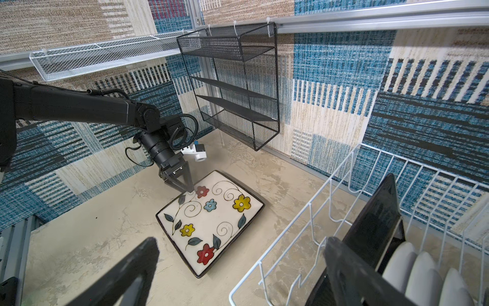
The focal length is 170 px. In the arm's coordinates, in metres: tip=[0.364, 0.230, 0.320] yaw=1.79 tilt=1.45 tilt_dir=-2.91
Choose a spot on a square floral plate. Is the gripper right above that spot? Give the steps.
Square floral plate: pixel (212, 225)
Going straight down, the gripper lands: below the picture
Error right in the picture ≈ -0.107 m
Error up in the picture ≈ 0.211 m
Picture right, in the arm's axes = (cos(yaw), sin(yaw)) = (cos(1.79), sin(1.79)) = (-0.217, 0.976)
Picture up, in the arm's axes = (-sin(yaw), cos(yaw)) = (-0.976, -0.217)
Move = error right × picture right + error up × picture up = -0.107 × (-0.217, 0.976) + 0.211 × (-0.976, -0.217) = (-0.183, -0.150) m
Target = tip + move = (0.364, 0.230) + (-0.183, -0.150) = (0.181, 0.080) m
Length of the move = √((-0.183)² + (-0.150)²) = 0.237 m
Lined up (within 0.02 m)? 0.237 ≥ 0.02, so no
